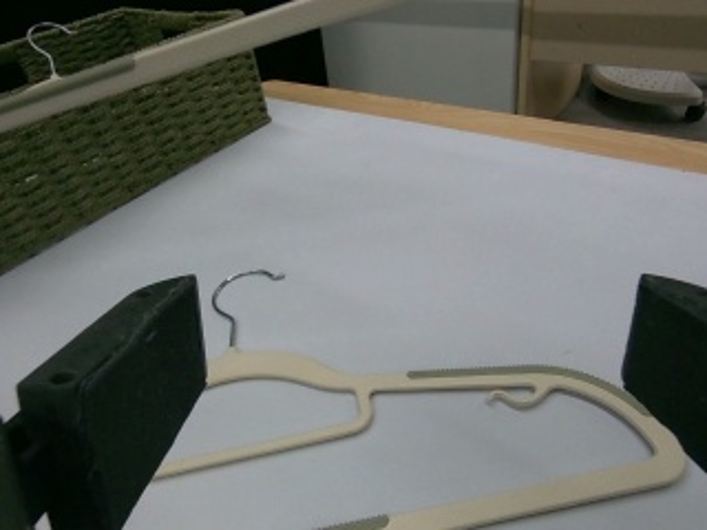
In this image, the depth of the point at (169, 292) is roughly 0.085m.
From where the picture was taken, the point at (619, 60) is about 1.273m away.
The image puts the point at (681, 433) at a depth of 0.080m.
The depth of the point at (347, 332) is 0.295m.
Of the point at (635, 78) and the point at (336, 204), the more distant from the viewpoint is the point at (635, 78).
As the crow flies, the point at (635, 78) to the point at (336, 204) is 1.718m.
